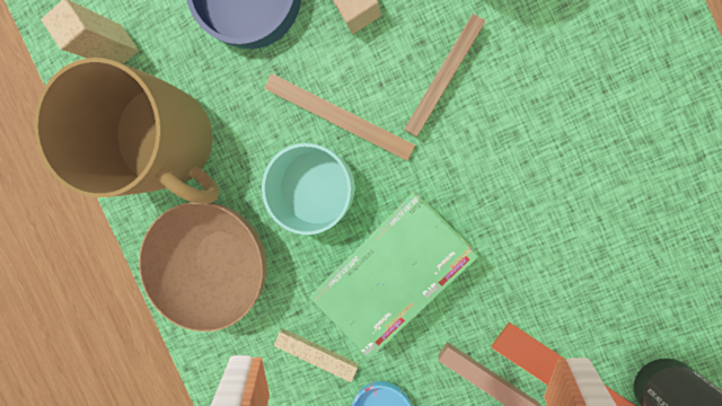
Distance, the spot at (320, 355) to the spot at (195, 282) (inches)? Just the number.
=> 5
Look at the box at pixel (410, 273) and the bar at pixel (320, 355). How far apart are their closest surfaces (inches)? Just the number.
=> 1
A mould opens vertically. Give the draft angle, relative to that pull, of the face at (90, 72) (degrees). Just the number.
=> 1
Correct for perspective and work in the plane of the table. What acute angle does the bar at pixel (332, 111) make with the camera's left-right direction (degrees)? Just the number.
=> 27
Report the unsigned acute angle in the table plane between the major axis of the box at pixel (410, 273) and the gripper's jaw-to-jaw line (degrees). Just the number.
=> 45
